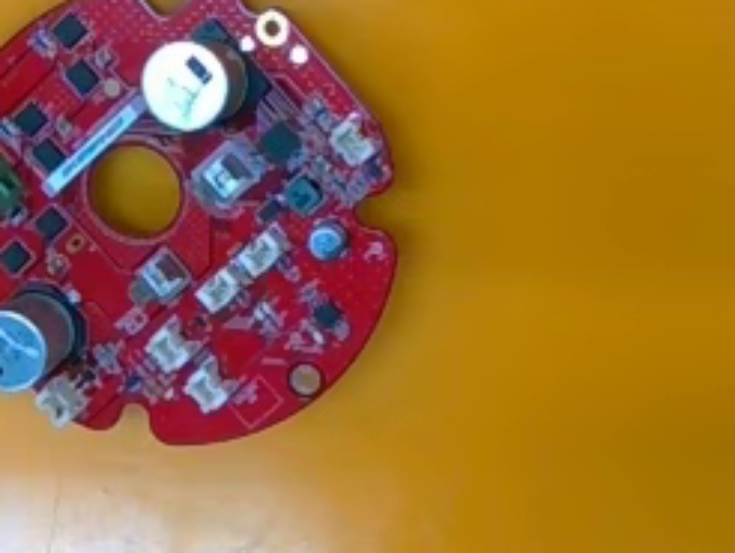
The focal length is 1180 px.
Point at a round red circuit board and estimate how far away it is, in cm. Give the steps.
Pixel: (240, 306)
Edge pixels: (19, 33), (316, 396)
Apparent size = √((316 − 19)² + (396 − 33)²) = 469 px
Physical size ≈ 9.2 cm
Distance = focal length × physical size / apparent size = 1180 × 9.2 / 469 = 23.1 cm
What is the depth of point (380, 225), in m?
0.243
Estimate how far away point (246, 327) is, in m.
0.238
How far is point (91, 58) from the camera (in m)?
0.226
